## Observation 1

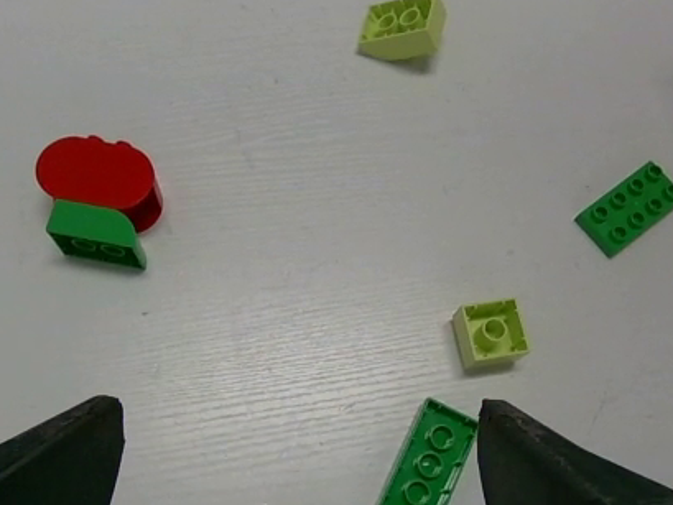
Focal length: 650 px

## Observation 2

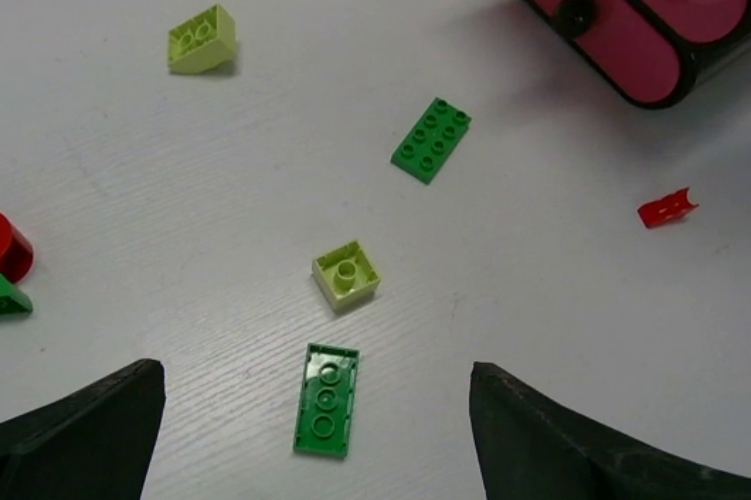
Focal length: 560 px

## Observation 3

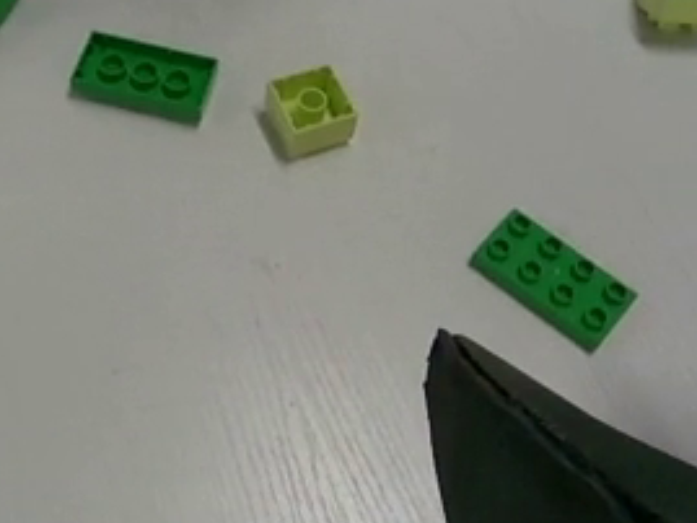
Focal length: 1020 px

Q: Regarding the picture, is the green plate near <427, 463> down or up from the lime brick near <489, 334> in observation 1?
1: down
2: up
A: 1
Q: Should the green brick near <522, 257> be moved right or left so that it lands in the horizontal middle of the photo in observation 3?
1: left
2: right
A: 1
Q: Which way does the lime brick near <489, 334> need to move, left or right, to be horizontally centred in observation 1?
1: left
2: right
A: 1
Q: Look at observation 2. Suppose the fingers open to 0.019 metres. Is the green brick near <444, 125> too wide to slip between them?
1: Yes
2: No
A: 1
